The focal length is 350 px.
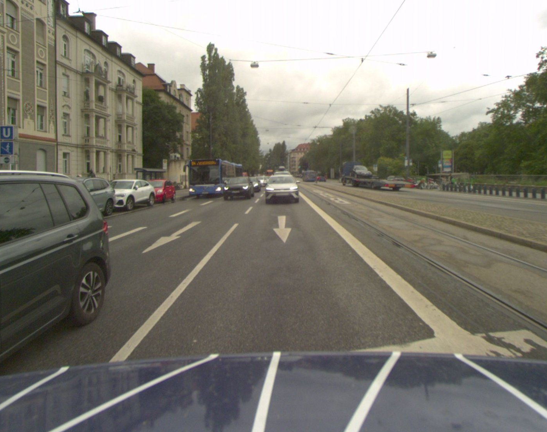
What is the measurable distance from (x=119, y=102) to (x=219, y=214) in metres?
36.2

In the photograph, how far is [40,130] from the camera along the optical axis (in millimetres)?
30035

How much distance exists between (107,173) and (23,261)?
131 feet

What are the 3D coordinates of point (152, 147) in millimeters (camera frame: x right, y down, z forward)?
(-18763, -10782, 54164)

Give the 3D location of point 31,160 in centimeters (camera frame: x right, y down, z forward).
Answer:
(-1990, -462, 2893)

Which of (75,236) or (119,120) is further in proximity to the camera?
(119,120)

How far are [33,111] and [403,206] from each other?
1183 inches

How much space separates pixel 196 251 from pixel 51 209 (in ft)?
15.1

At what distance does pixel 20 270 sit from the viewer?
2919mm

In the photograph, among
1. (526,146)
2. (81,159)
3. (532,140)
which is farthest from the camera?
(532,140)

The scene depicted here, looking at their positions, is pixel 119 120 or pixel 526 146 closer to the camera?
pixel 119 120

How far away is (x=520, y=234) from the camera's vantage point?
312 inches

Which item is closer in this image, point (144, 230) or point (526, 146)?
point (144, 230)

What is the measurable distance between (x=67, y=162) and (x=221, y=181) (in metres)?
18.3

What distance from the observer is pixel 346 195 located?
2237 cm

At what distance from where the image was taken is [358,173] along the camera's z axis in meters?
40.0

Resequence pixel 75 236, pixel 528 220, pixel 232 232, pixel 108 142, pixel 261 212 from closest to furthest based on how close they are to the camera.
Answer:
pixel 75 236 → pixel 232 232 → pixel 528 220 → pixel 261 212 → pixel 108 142

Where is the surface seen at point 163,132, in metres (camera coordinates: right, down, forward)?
(-16.49, -12.64, 52.13)

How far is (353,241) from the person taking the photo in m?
8.13

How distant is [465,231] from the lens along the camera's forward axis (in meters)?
9.01

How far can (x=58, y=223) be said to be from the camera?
11.8 ft

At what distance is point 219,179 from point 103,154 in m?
21.3

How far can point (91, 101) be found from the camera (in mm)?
35584
